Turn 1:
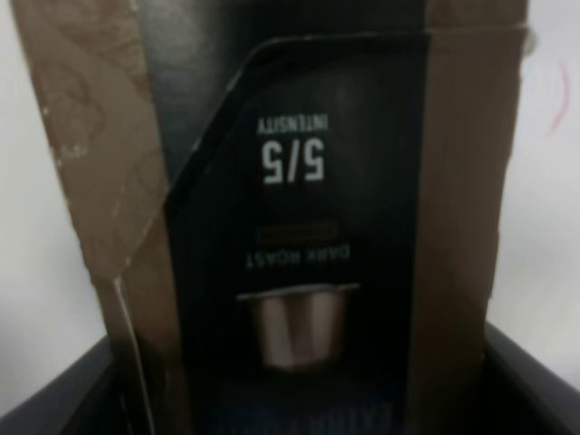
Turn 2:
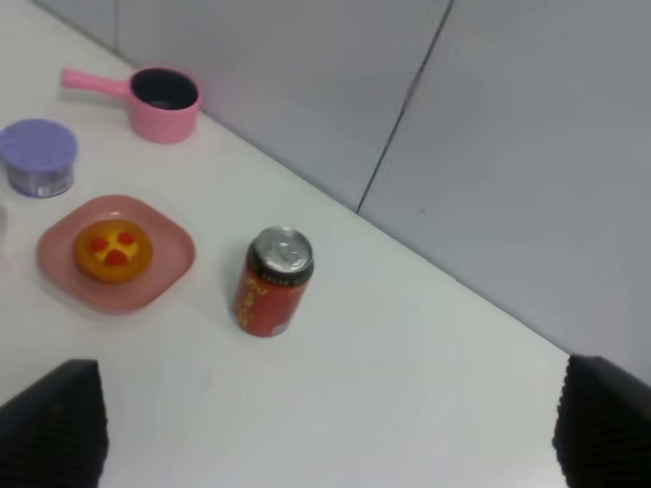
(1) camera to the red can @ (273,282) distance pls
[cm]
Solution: 55.7cm
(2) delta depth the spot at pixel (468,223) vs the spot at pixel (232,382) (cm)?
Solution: 11.2cm
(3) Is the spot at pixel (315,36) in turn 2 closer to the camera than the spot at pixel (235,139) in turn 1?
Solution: nope
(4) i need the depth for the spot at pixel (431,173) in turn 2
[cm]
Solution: 69.5cm
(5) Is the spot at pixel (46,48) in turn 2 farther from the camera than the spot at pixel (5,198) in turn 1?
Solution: yep
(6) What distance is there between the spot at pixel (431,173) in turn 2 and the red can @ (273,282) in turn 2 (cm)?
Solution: 24.4cm
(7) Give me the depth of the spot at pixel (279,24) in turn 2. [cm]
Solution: 68.7cm
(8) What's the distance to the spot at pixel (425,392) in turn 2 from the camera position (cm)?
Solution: 65.5cm
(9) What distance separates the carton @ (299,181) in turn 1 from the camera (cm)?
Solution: 8.2cm
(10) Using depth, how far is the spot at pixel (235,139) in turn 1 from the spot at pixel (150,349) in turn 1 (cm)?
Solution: 3.8cm
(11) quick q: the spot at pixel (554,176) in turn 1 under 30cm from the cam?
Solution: yep
